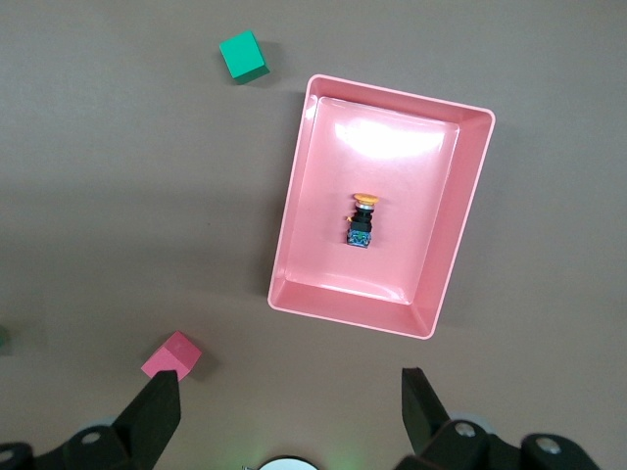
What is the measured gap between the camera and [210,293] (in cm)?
64.7

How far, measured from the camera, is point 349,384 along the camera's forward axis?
67.2 cm

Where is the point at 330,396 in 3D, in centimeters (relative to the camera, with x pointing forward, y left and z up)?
(67.9, -2.7, -28.7)

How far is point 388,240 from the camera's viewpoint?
2.004 ft

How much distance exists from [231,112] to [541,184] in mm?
489

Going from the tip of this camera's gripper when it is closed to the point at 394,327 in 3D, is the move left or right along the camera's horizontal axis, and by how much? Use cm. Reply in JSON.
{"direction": "right", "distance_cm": 12.6}

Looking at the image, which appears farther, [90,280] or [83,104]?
[90,280]

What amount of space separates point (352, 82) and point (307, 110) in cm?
6.9

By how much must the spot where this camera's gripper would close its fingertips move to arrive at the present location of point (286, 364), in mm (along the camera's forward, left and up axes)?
(506, 41, -167)

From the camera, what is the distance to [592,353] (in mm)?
636

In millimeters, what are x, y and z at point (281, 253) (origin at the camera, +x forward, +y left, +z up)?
(568, 51, -25)

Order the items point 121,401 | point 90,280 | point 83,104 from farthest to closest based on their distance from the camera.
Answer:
point 121,401 → point 90,280 → point 83,104

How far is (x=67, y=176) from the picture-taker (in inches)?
24.22

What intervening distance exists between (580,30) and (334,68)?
34.9 centimetres

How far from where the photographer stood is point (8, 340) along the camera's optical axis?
0.69 metres

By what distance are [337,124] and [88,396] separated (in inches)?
26.40

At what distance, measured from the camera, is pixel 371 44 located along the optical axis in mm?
549

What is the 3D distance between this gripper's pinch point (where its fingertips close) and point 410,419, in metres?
0.05

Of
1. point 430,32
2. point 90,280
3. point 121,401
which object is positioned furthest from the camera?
point 121,401

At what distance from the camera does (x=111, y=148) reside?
0.60 meters

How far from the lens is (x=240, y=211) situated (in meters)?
0.61

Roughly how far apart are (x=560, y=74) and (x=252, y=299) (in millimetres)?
584

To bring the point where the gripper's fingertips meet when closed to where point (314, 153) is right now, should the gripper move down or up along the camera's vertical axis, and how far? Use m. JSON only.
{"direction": "up", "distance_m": 0.189}

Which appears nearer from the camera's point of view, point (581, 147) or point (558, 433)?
point (581, 147)

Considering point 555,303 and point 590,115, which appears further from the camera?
point 555,303

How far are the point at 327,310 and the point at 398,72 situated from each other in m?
0.37

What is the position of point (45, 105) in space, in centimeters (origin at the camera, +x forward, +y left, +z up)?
(59.2, 42.6, 20.7)
